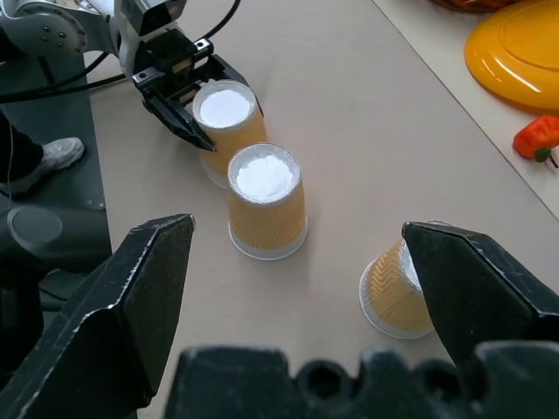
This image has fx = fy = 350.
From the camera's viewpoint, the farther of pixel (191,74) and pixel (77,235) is pixel (77,235).
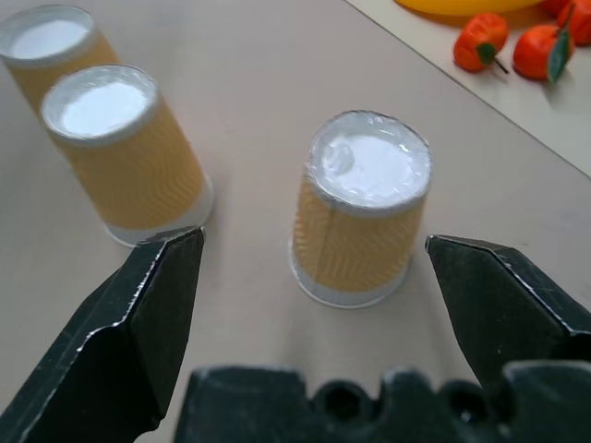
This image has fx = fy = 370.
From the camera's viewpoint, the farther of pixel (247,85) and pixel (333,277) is pixel (247,85).
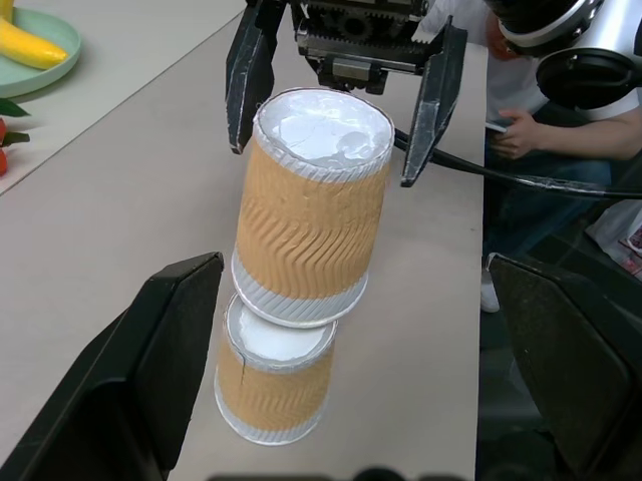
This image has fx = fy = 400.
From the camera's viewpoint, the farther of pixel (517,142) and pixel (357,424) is pixel (517,142).
